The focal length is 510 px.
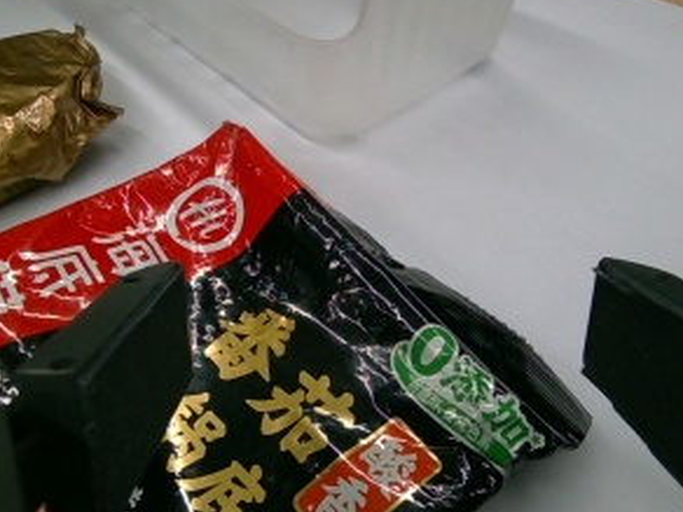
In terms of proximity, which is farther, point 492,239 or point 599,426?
point 492,239

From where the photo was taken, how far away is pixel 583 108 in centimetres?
25.0

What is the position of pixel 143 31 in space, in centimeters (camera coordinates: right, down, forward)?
(-11.2, -12.8, 28.6)

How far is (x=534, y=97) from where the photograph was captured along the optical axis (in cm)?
25.5

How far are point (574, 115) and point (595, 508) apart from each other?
7.10 inches

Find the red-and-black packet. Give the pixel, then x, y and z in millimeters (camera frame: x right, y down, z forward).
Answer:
[316, 365], at (-7, 29, 137)

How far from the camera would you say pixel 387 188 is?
0.21 m

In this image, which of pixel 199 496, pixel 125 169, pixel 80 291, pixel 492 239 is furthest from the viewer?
pixel 125 169

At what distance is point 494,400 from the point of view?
0.399 feet

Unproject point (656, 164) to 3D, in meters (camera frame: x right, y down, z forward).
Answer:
(0.141, -0.041, 0.226)

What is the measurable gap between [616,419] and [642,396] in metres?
0.09

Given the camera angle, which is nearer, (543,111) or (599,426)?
(599,426)

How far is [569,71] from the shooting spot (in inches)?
10.63

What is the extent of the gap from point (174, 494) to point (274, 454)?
0.02 m

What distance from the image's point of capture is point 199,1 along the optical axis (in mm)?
221

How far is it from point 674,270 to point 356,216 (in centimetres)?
12.1

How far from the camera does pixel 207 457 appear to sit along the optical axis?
124 millimetres

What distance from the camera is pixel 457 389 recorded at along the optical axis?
4.87 inches
